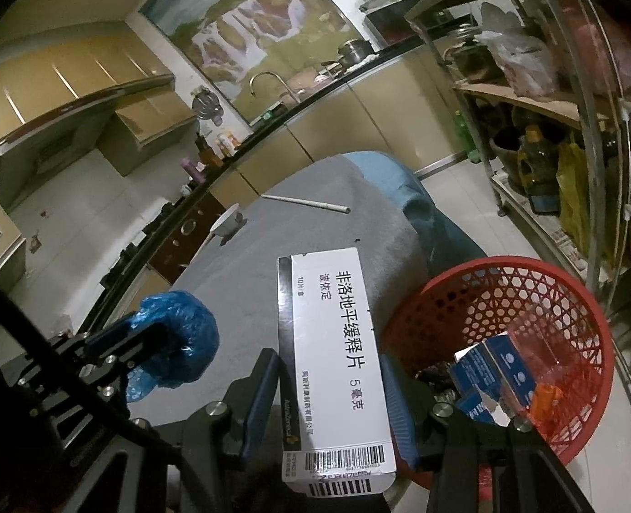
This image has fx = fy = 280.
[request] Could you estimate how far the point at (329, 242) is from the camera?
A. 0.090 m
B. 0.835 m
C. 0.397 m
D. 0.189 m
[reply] C
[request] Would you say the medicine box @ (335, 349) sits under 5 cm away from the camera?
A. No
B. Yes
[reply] A
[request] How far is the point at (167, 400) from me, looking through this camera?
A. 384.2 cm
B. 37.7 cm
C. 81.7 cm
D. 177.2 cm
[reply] B
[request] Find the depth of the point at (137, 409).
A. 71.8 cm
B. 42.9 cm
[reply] B
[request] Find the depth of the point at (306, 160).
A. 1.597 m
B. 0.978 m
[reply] A
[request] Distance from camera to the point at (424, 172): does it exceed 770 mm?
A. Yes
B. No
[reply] A
